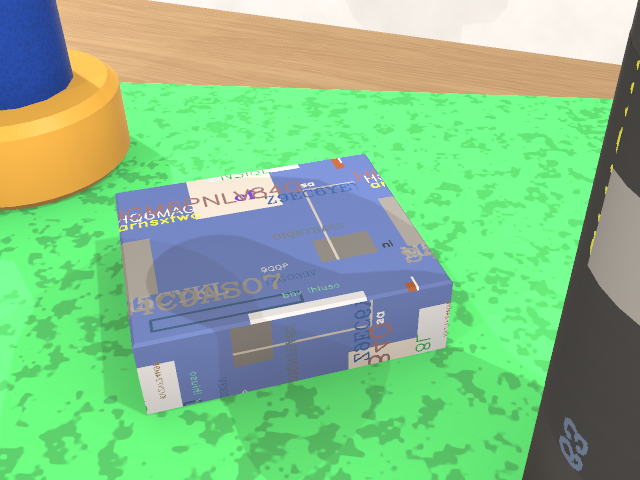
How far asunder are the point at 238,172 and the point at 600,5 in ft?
1.183

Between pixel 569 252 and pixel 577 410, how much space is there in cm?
13.2

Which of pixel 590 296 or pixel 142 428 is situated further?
pixel 142 428

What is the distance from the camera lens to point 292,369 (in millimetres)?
203

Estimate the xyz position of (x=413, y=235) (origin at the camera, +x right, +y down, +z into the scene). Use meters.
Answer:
(0.028, -0.001, 0.218)

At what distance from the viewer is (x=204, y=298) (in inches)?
7.72

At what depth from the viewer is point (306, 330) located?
19.5cm

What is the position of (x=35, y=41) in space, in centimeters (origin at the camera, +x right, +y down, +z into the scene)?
(-10.4, -7.2, 26.5)

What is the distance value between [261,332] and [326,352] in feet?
0.071

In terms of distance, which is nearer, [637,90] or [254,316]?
[637,90]

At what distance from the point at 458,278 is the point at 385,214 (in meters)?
0.037

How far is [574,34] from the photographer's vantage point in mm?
549

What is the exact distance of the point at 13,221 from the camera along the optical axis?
274 millimetres

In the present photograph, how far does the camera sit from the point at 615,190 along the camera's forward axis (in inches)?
4.29

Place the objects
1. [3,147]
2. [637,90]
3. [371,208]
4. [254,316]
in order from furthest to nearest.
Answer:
[3,147], [371,208], [254,316], [637,90]

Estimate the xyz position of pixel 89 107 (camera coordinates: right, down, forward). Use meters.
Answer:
(-0.087, -0.050, 0.276)

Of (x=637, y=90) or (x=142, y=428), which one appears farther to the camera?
(x=142, y=428)

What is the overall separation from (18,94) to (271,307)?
0.144 metres

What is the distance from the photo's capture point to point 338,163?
0.252 m

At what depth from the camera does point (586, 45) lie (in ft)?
1.804

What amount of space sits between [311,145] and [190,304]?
139 millimetres

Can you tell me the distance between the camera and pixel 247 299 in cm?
19.5

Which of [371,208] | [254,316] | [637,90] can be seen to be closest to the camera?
[637,90]
